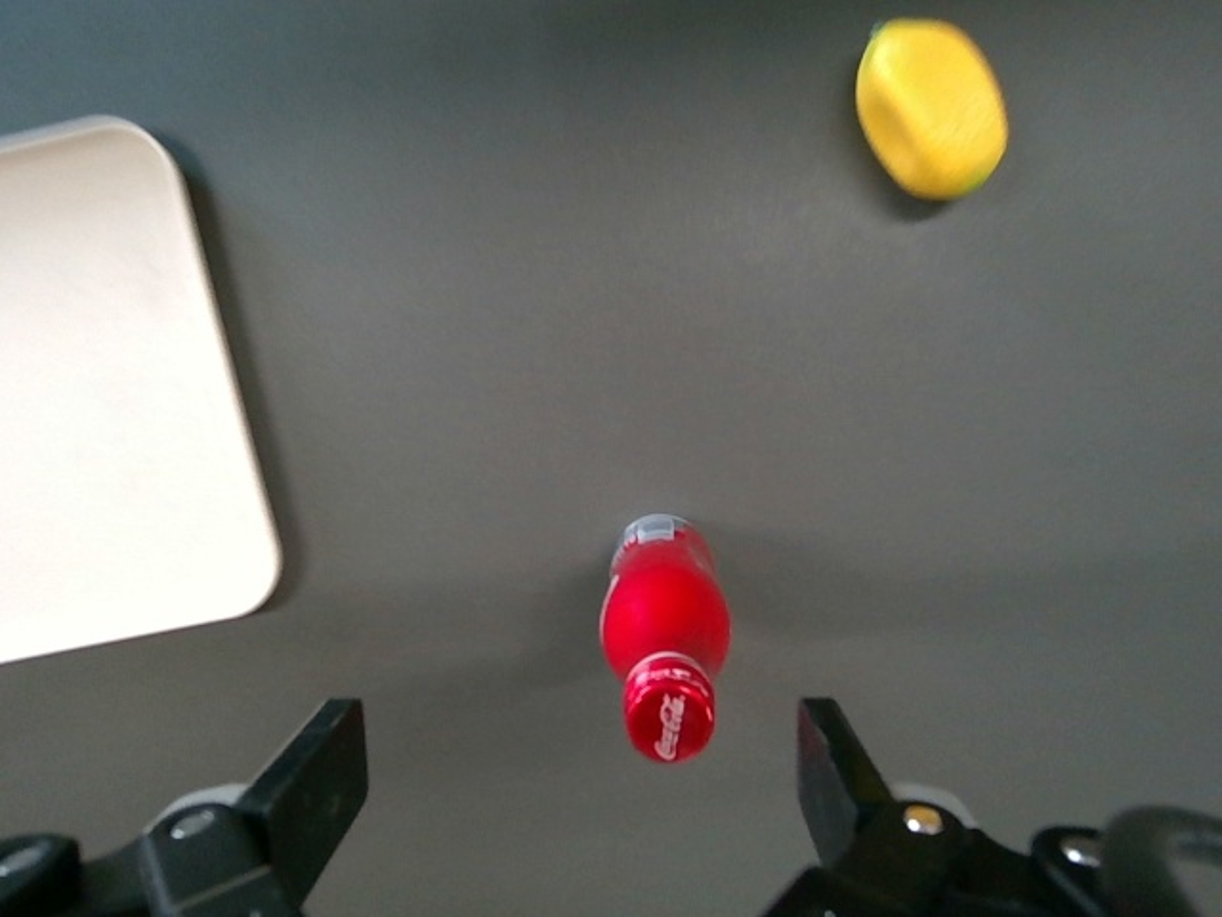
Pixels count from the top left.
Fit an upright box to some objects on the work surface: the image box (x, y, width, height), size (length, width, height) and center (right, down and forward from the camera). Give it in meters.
red bottle: [600, 514, 131, 248], [0.044, 0.039, 0.189], [0.021, 0.054, 0.306] m
yellow lemon: [855, 19, 153, 182], [0.086, 0.053, 0.040], [0.151, -0.167, 0.351] m

